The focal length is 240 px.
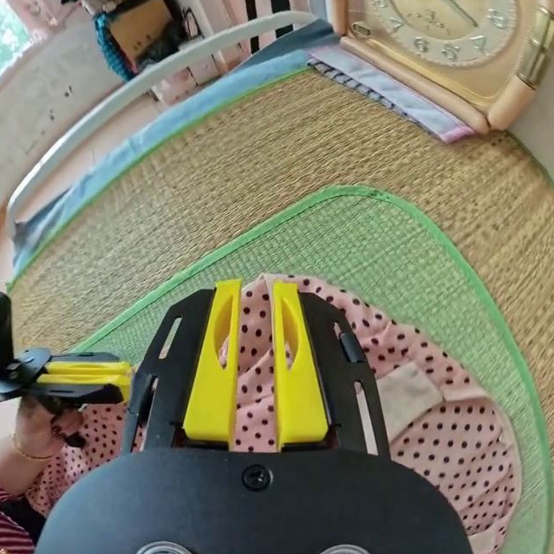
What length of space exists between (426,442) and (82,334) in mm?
653

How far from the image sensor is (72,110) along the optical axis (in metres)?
1.351

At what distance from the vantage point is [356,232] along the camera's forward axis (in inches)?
14.27

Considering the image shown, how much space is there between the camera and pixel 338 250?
36.0cm

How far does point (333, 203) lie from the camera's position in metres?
0.388

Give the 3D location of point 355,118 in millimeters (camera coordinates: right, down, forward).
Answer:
(154, -302, 401)

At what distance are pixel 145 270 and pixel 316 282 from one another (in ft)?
1.057

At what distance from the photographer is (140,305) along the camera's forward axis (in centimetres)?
40.3

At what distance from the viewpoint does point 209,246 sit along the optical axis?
0.412 m

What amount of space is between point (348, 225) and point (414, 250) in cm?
10.7

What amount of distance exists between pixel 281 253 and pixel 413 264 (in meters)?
0.199

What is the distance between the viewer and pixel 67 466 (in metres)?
0.283

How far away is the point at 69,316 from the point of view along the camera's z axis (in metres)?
0.430

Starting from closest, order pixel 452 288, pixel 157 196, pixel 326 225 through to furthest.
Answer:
pixel 452 288 < pixel 326 225 < pixel 157 196

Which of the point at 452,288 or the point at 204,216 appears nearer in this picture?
the point at 452,288

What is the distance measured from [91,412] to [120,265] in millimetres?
305

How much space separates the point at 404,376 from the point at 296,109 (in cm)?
51.0

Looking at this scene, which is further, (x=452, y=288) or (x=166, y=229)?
(x=166, y=229)

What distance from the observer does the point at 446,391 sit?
0.258 meters

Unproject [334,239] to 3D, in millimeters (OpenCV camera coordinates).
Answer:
(88, -57, 367)

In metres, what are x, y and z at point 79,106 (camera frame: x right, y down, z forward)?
(-1.671, -1.552, 1.367)

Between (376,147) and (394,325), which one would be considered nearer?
(394,325)

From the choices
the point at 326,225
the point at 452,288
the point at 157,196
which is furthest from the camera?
the point at 157,196
